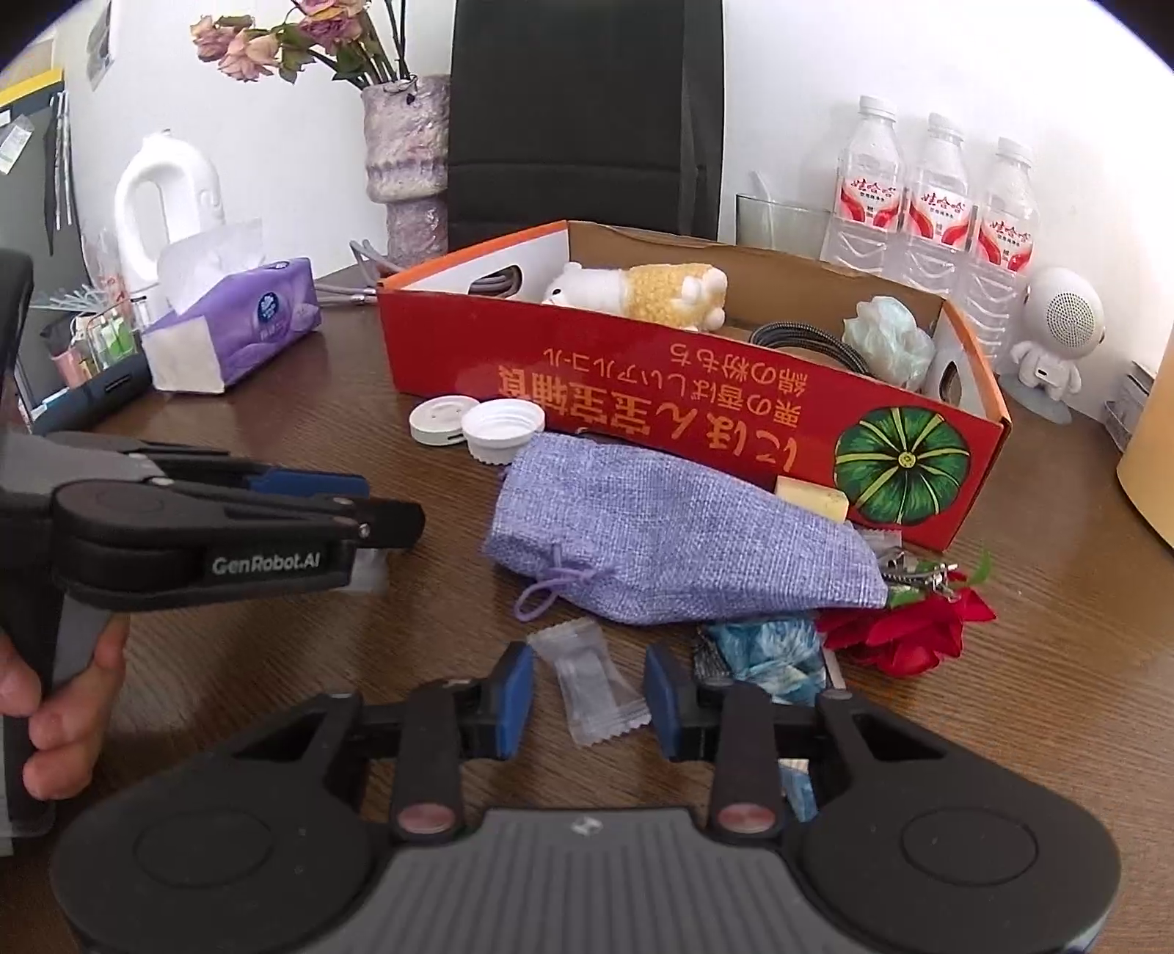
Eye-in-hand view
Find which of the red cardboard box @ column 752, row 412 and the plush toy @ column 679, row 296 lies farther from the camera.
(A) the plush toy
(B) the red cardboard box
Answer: A
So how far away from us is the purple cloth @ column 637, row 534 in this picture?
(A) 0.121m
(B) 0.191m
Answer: B
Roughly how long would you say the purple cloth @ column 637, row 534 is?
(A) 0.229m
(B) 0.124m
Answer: B
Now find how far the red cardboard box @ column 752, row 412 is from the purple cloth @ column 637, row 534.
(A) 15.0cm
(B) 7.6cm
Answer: B
